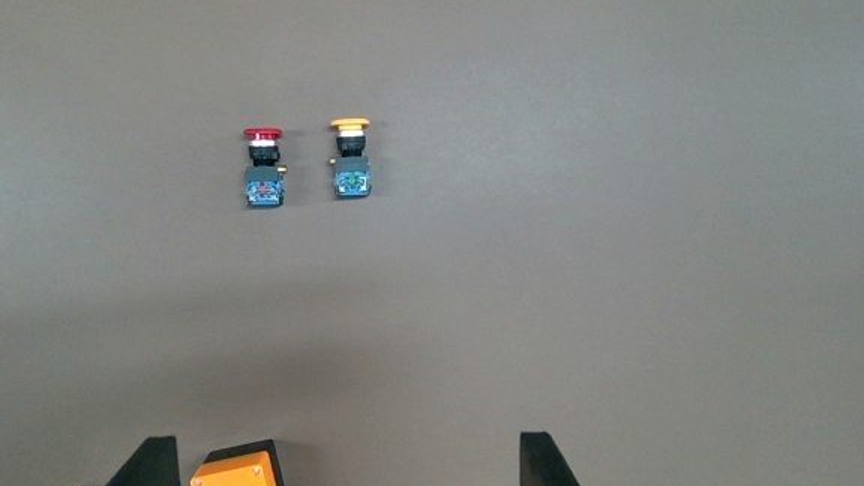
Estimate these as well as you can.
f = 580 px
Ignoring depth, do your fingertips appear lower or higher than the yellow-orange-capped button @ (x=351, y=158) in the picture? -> Lower
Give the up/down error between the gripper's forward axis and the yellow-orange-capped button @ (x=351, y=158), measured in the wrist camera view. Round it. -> 9cm up
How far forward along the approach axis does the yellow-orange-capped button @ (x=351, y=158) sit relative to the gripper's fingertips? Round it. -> Approximately 43cm
